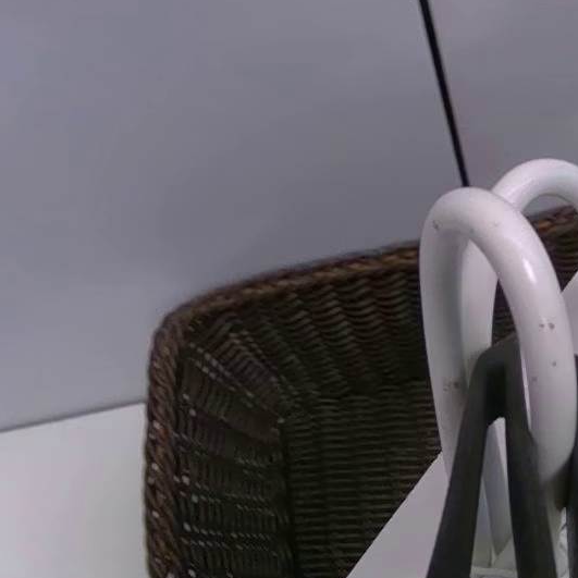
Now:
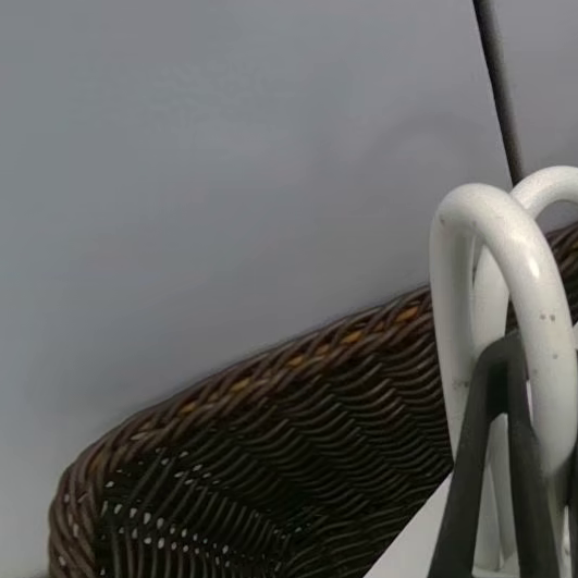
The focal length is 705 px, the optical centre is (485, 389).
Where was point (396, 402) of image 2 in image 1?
[377, 315]
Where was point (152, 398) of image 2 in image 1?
[225, 282]
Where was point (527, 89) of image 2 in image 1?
[471, 135]
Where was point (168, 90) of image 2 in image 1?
[276, 106]
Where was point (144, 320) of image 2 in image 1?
[233, 229]
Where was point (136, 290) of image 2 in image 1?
[234, 209]
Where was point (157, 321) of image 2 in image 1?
[240, 231]
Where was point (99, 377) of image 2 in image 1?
[198, 260]
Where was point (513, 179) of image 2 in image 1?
[464, 185]
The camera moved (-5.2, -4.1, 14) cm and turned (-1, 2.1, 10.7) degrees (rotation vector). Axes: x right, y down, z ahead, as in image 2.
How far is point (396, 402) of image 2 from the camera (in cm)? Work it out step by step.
Match in image 1: (377, 315)
Lens distortion: small
With the camera's turn undone = (377, 315) rotated by (1, -2.1, -10.7) degrees = (337, 326)
Disparity in y = 326 - 402 = -76 px
Pixels from centre = 326 - 389 = -63 px
Depth = (focal length · move down - pixels from centre · move ahead) / disparity = (705 · (-4.1) - (-63) · 14) / (-76) = (-2890.5 - (-882)) / (-76) = -2008.5 / (-76) = 26.4 cm
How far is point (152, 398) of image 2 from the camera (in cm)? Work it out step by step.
Match in image 1: (225, 282)
Lens distortion: small
With the camera's turn undone = (225, 282) rotated by (1, -2.1, -10.7) degrees = (178, 321)
Disparity in y = 321 - 398 = -77 px
Pixels from centre = 321 - 389 = -68 px
Depth = (focal length · move down - pixels from centre · move ahead) / disparity = (705 · (-4.1) - (-68) · 14) / (-77) = (-2890.5 - (-952)) / (-77) = -1938.5 / (-77) = 25.2 cm
